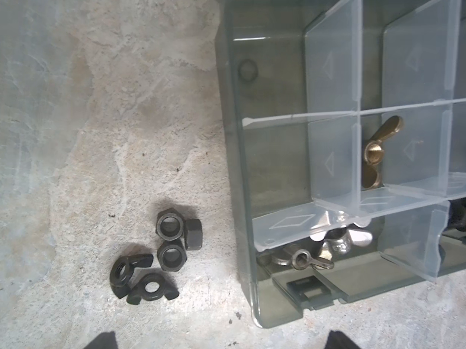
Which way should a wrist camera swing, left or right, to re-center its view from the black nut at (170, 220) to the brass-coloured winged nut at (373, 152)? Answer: right
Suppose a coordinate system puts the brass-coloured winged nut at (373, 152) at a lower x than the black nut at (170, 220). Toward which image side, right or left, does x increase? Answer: left
